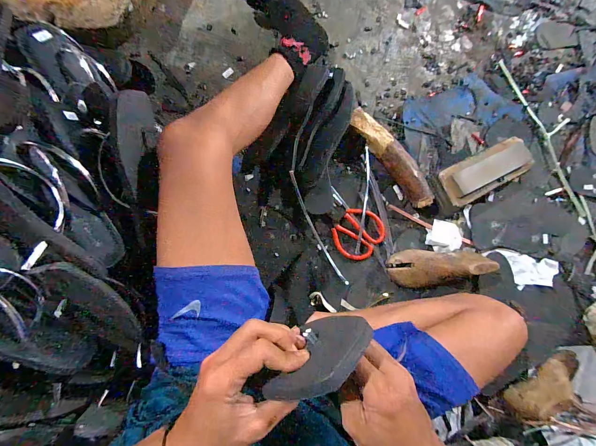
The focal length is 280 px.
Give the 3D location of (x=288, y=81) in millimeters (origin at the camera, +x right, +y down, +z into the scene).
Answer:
(-19, -277, 549)

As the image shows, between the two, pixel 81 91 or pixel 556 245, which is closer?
pixel 81 91

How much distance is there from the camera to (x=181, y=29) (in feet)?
1.973

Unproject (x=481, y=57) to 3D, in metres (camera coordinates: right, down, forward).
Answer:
(0.457, -0.411, 0.697)

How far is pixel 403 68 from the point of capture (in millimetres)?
673

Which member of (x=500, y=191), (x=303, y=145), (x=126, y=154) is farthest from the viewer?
(x=500, y=191)

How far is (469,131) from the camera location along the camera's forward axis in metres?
0.674

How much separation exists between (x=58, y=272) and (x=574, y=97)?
1.143 metres

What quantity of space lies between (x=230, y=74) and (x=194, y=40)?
0.345 feet

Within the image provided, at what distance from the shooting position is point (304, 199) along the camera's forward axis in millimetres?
608

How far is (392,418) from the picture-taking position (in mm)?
227

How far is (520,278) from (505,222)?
145 mm

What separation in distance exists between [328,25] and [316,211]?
1.409ft

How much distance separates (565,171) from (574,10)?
0.425 meters

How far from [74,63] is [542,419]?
120.4 cm

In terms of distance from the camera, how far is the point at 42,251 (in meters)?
0.332

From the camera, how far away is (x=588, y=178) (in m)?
0.717

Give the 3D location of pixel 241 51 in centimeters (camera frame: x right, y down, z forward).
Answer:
(-12.9, -39.1, 63.9)

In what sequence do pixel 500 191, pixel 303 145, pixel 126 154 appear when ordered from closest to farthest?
pixel 126 154 < pixel 303 145 < pixel 500 191

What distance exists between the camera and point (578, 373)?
29.39 inches

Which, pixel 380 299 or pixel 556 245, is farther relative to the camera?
pixel 556 245

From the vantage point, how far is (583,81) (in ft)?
2.339

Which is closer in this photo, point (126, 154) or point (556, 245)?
point (126, 154)
